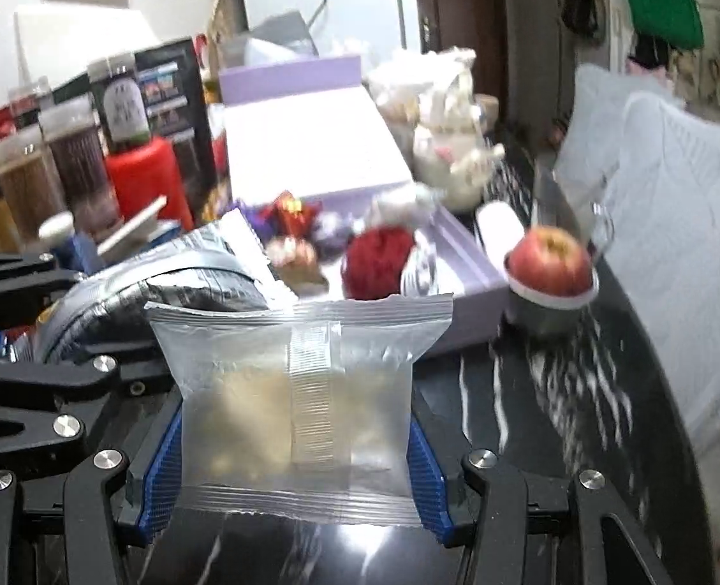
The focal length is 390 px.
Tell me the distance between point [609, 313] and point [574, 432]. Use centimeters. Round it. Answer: 16 centimeters.
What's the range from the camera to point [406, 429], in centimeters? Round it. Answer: 10 centimeters.
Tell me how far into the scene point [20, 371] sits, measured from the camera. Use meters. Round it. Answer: 0.07 meters.
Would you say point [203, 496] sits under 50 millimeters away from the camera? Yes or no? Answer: No.
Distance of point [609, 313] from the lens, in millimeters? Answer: 357 millimeters.
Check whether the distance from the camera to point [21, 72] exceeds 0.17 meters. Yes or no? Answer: Yes.
